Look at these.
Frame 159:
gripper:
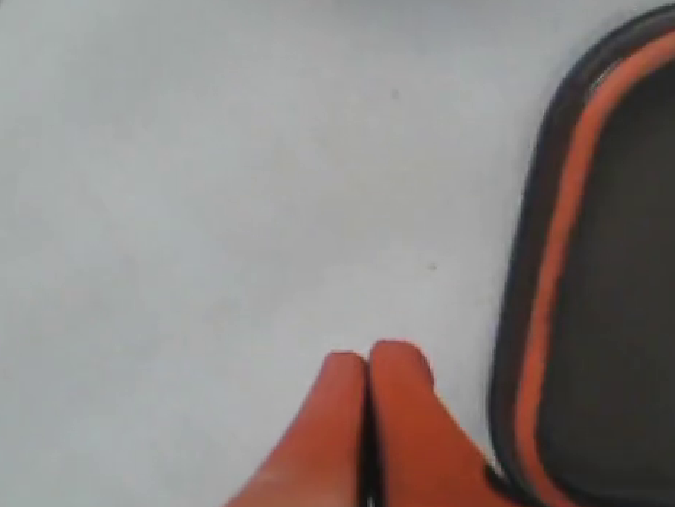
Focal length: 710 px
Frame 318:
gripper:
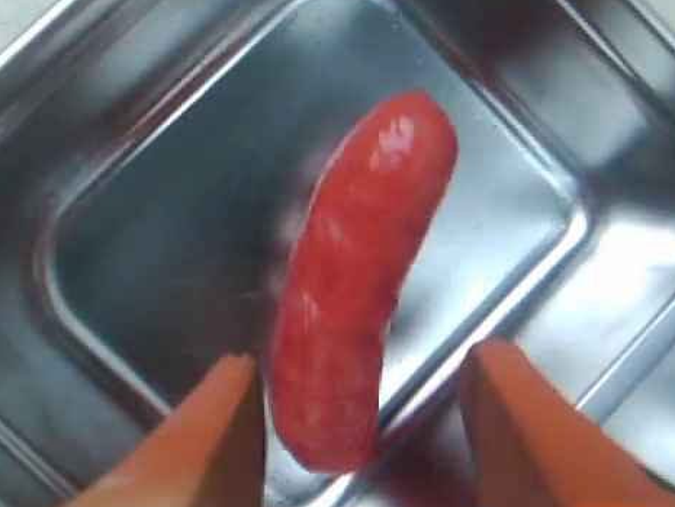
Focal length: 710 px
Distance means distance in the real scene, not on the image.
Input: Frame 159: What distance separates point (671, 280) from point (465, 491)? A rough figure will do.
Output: 16 cm
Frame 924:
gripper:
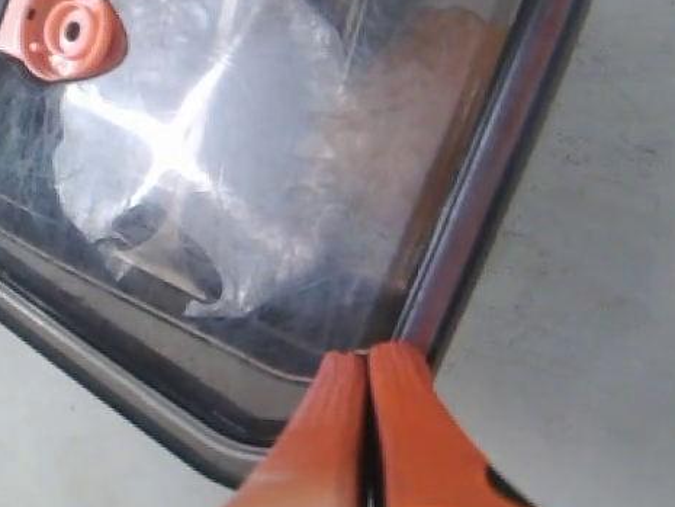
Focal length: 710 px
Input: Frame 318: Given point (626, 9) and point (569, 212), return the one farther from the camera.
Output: point (569, 212)
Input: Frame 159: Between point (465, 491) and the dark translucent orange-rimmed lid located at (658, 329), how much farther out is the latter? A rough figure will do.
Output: 14 cm
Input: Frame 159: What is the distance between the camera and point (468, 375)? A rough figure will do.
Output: 22 cm
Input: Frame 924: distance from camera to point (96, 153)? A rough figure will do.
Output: 20 cm
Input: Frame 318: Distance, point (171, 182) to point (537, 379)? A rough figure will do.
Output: 11 cm
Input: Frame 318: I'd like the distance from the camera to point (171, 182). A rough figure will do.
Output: 18 cm
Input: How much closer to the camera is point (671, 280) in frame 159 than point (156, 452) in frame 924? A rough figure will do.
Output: 7 cm
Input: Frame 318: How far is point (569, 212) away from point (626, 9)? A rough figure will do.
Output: 7 cm
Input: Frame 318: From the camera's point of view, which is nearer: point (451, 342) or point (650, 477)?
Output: point (650, 477)
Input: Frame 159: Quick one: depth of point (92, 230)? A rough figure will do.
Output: 21 cm
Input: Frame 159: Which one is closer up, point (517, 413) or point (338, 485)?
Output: point (338, 485)
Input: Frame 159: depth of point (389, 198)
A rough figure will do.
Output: 20 cm
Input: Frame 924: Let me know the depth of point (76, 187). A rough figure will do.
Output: 20 cm
